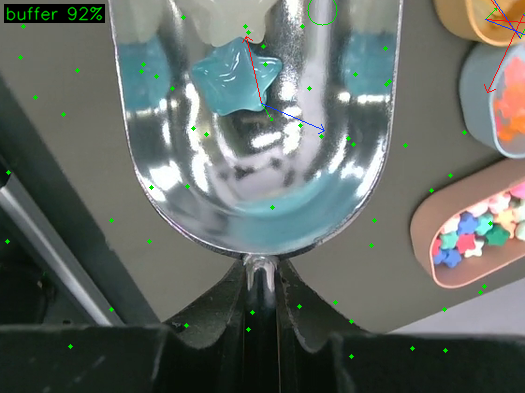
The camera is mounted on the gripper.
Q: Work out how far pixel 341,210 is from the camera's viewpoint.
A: About 8.5 cm from the camera.
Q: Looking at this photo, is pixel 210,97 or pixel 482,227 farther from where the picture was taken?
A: Probably pixel 482,227.
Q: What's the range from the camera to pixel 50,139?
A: I'd estimate 25.1 cm.
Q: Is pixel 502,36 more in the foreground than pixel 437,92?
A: yep
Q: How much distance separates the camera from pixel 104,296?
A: Approximately 33.2 cm.
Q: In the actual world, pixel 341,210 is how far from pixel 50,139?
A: It's about 23.6 cm.
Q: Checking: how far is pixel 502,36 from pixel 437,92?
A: 5.9 cm
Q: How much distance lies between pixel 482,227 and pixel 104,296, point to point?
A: ~37.3 cm
